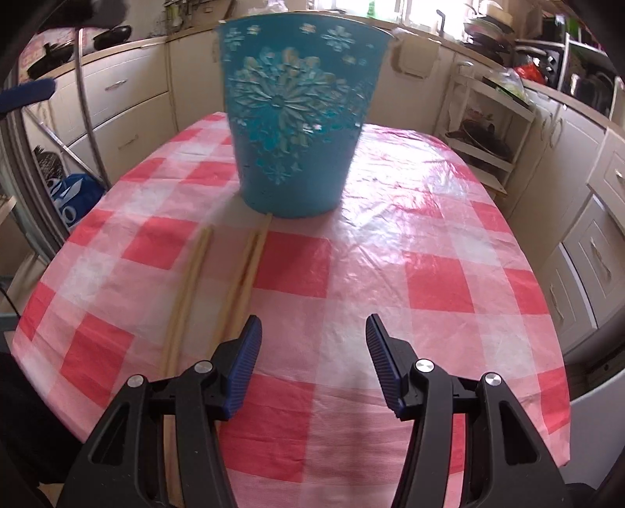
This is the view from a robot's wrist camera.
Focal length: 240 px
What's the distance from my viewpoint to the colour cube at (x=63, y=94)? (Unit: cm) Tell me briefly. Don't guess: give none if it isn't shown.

none

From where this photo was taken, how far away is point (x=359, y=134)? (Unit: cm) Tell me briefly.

Roughly 16.7 cm.

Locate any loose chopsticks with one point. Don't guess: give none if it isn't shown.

(x=250, y=281)

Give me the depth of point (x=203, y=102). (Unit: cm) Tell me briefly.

About 104.2 cm from the camera.

